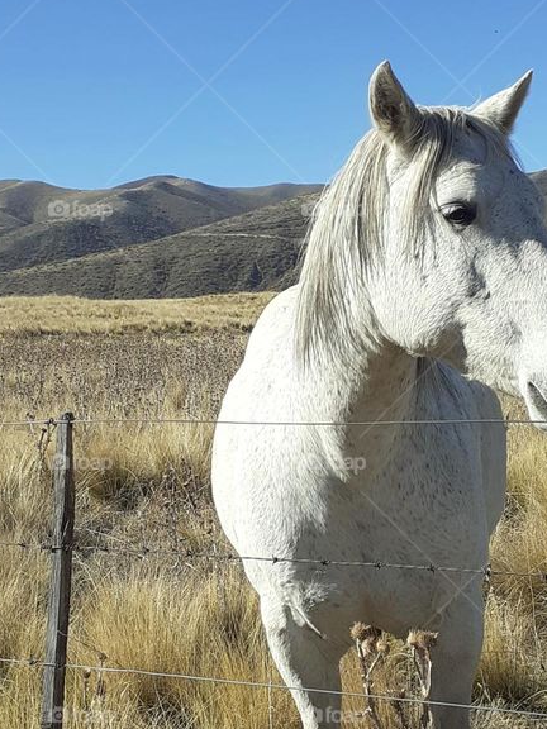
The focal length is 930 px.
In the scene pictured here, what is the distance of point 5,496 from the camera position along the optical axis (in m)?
6.55

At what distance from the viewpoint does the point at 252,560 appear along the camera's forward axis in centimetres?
281

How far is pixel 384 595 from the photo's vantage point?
2.63m

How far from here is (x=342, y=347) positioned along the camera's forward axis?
8.20ft

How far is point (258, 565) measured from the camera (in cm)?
283

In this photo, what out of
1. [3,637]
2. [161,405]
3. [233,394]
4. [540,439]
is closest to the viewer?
[233,394]

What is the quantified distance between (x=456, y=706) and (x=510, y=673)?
4.81 ft

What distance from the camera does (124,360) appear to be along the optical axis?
13.6 m

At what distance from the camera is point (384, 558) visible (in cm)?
262

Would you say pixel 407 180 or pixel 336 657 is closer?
pixel 407 180

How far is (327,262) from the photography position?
8.20 feet

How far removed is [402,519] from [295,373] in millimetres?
516

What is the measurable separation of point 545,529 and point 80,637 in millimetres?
2794

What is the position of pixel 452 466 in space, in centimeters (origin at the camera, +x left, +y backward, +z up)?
(-53, -273, -30)

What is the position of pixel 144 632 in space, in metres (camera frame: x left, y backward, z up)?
(0.57, -4.14, -1.19)

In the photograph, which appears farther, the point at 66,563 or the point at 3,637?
the point at 3,637

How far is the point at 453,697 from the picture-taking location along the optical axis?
2.71 m

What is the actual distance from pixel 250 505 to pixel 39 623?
6.80 feet

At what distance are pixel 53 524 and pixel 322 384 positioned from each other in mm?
942

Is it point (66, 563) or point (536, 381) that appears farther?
point (66, 563)

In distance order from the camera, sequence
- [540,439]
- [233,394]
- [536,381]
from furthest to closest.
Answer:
[540,439] > [233,394] > [536,381]

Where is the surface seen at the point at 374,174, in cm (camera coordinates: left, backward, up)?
(-26, -238, 48)

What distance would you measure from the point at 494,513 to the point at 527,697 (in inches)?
34.6
